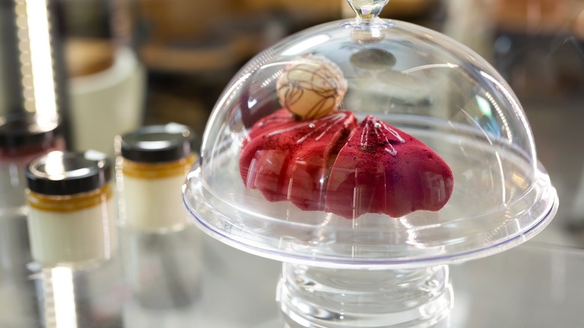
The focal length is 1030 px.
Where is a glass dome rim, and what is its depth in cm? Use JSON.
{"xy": [389, 263], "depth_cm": 70.0}
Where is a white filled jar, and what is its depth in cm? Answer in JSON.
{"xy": [71, 209], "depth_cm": 85.8}
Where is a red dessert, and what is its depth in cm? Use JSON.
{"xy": [343, 166], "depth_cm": 72.9}
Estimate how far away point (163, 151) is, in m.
0.92
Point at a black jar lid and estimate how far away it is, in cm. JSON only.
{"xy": [68, 172], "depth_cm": 86.4}
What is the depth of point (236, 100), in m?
0.83
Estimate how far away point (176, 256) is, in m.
0.90
